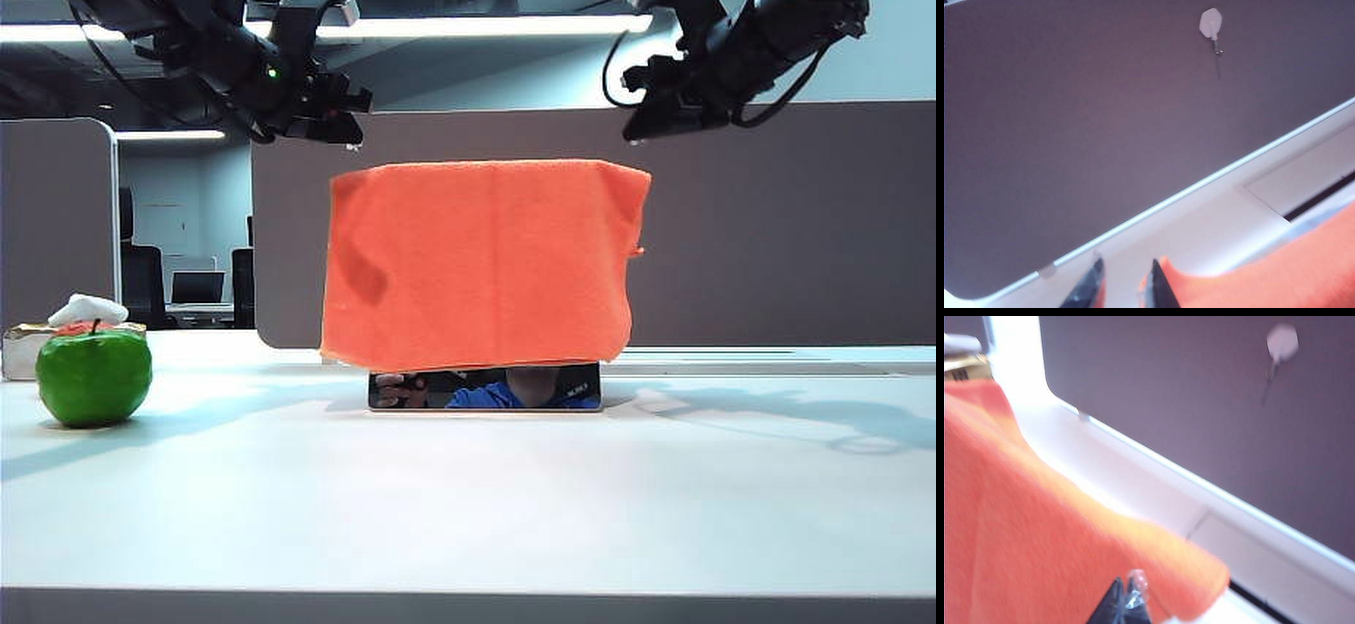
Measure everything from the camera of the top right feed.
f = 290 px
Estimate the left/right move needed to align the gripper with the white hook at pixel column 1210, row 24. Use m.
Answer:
right by 0.072 metres
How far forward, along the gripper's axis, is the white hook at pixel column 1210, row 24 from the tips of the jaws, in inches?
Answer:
12.3 inches
